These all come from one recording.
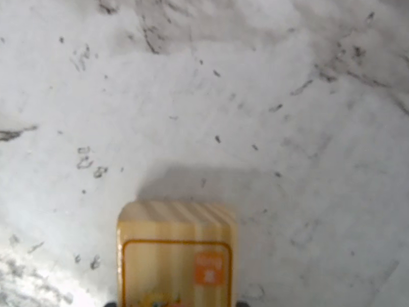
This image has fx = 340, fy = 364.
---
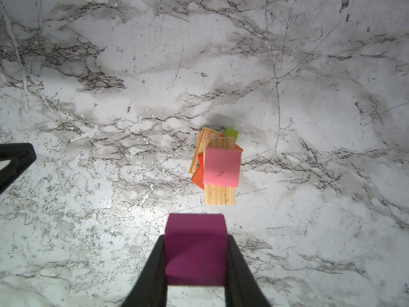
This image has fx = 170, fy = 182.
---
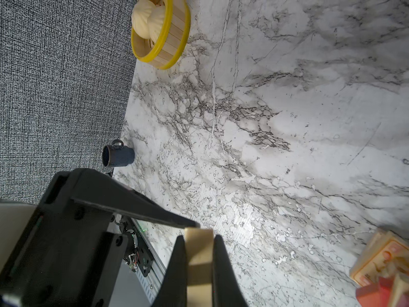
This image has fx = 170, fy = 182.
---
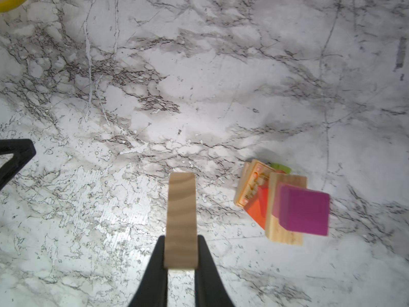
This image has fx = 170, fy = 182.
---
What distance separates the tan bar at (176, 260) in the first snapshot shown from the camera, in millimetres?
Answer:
81 mm
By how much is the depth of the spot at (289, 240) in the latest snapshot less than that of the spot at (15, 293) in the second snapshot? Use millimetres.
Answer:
105 mm
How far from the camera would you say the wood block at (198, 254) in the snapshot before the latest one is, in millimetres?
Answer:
79 mm
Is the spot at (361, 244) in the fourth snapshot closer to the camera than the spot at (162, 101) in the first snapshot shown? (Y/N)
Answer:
N
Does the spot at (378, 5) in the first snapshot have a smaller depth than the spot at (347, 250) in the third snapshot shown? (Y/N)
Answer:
Y
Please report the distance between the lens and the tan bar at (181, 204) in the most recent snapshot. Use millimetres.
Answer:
85 mm
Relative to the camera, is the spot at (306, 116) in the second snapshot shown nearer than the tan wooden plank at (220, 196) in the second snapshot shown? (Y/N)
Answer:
N
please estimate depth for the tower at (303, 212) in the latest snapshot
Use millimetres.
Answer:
144 mm
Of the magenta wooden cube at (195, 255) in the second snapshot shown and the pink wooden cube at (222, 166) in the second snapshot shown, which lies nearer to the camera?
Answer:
the magenta wooden cube
